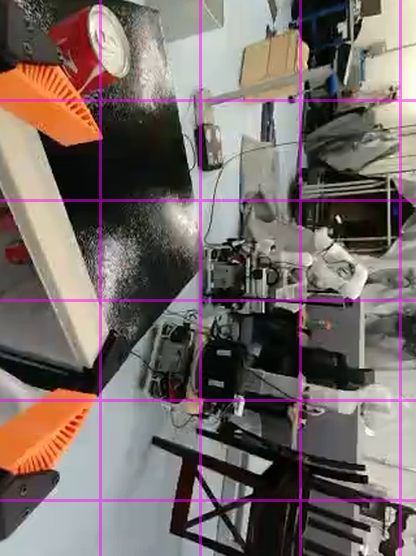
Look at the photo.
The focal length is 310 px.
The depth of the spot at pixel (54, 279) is 0.3m.
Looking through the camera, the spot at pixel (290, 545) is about 1.7m away.
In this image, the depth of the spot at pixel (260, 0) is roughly 4.0m.
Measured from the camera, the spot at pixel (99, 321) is 0.4m away.
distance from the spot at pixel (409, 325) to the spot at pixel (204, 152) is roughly 3.1m
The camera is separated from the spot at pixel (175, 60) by 2.1m.
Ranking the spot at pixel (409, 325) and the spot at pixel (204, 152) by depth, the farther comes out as the spot at pixel (409, 325).
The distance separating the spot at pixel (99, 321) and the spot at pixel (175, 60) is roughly 2.3m.
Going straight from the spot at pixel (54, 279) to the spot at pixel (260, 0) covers 5.2m.
